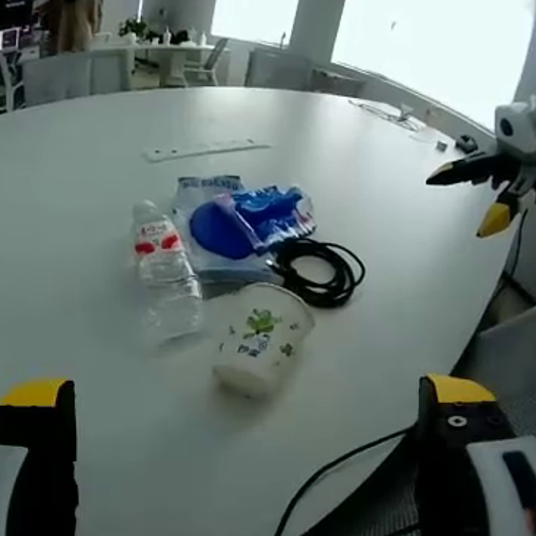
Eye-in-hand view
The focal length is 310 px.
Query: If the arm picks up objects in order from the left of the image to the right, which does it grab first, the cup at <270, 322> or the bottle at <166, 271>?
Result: The bottle.
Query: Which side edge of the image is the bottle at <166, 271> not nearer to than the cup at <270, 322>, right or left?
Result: Right.
